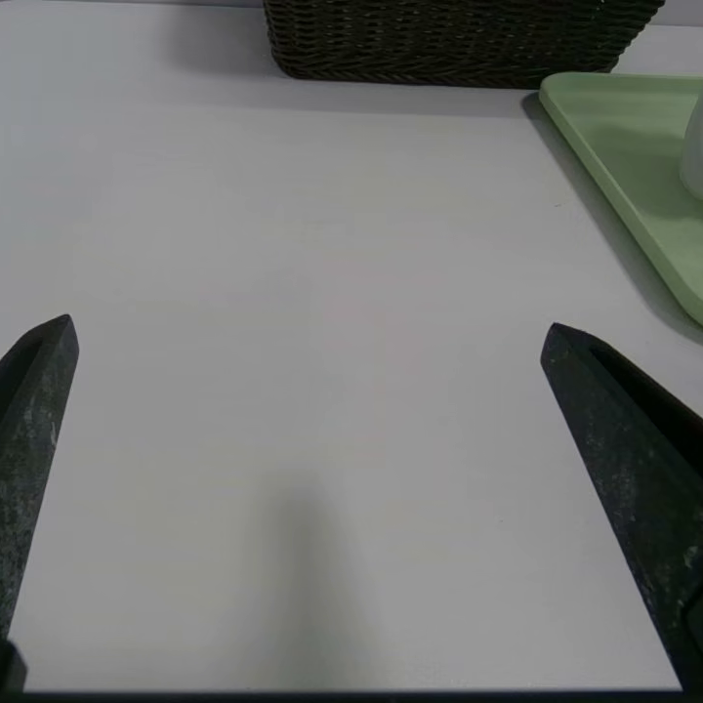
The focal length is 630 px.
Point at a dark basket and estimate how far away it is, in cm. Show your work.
Position in the image: (444, 42)
Edge pixels: (270, 43), (629, 43)
Size in pixels = 629 - 270 = 359 px
True size ~ 23.5 cm
Depth = focal length * true size / size in pixels = 630 * 23.5 / 359 = 41.2 cm
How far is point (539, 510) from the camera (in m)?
0.198
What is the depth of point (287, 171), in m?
0.346
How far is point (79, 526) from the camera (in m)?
0.189
